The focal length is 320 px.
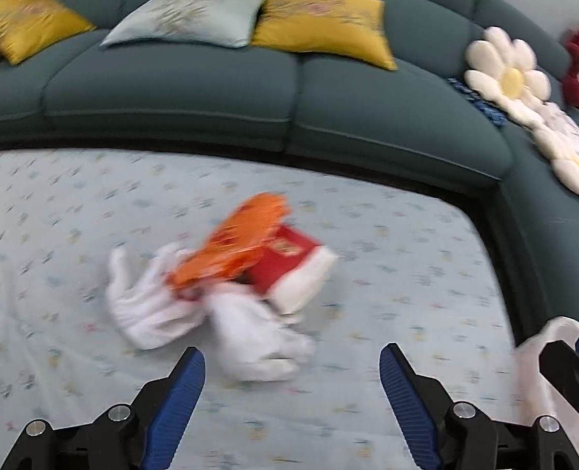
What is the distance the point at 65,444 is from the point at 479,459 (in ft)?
0.36

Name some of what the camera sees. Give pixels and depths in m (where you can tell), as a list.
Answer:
- patterned tablecloth (8, 291)
- orange snack wrapper (238, 240): 0.262 m

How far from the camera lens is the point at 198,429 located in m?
0.21

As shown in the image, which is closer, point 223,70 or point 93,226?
point 93,226

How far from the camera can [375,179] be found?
3.219ft

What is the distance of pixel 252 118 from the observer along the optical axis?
731mm

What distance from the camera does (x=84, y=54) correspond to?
0.69 meters

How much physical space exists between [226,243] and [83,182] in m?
0.24

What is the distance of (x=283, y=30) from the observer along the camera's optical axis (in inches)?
30.76

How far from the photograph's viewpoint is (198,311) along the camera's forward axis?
0.27 meters

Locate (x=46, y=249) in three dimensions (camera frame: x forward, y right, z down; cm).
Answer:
(27.4, -26.9, 0.9)

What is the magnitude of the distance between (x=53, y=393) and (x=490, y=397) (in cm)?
44.8

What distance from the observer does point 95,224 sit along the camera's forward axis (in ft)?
1.01

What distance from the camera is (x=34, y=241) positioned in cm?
27.5

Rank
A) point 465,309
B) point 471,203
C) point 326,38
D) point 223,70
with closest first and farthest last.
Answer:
1. point 465,309
2. point 223,70
3. point 326,38
4. point 471,203

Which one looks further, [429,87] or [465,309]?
[429,87]

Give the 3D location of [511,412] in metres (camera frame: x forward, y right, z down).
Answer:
(0.258, 0.265, 0.202)

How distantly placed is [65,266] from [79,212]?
0.242ft
